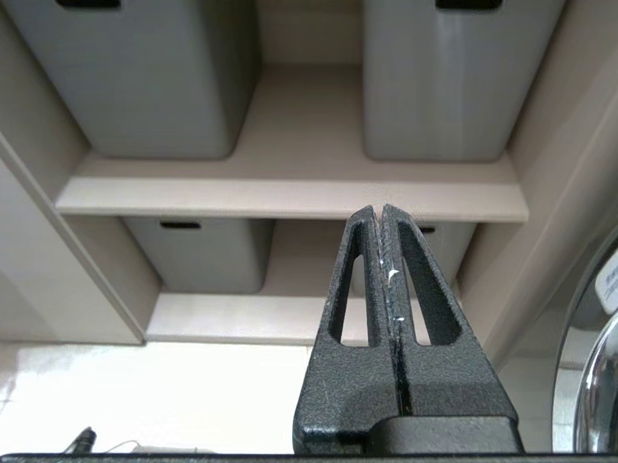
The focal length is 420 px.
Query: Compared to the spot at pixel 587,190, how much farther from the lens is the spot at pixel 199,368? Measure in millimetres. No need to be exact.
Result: 450
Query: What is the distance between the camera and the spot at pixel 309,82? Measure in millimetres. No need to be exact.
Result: 814
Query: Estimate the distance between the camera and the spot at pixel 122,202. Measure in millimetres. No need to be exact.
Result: 619
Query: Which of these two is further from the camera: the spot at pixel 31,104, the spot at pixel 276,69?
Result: spot at pixel 276,69
